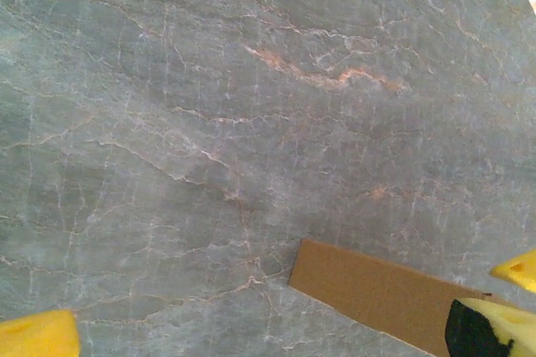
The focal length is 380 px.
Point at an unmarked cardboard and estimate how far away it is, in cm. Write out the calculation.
Pixel: (400, 302)
Edges: (388, 332), (408, 268)
Span in the image = sqrt((408 - 388)^2 + (332 - 268)^2) = 67 px
True span ≈ 4.1 cm
Depth = focal length * true span / span in the image = 380 * 4.1 / 67 = 23.3 cm
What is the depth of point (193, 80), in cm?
23.9
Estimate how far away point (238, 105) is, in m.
0.259
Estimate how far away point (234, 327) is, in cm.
27.7
